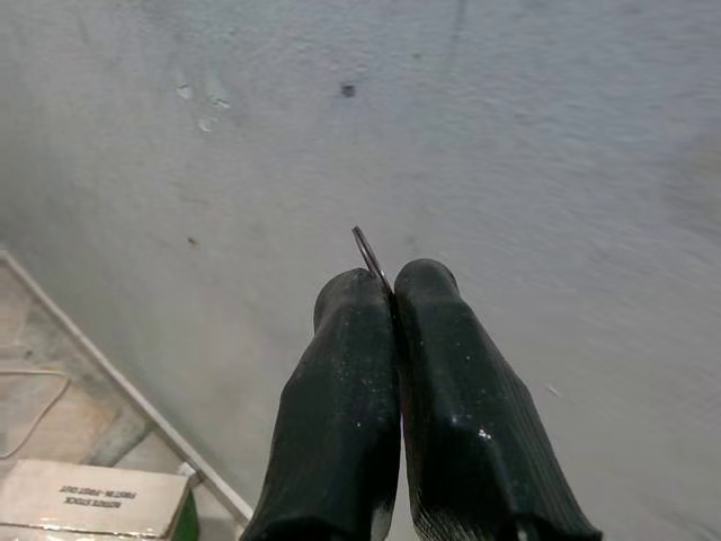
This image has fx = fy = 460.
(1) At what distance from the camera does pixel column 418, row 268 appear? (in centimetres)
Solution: around 9.4 centimetres
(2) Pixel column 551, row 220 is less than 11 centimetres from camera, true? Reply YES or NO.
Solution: NO
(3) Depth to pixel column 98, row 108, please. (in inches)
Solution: around 15.6 inches
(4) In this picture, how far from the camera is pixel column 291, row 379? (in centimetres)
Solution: around 6.7 centimetres
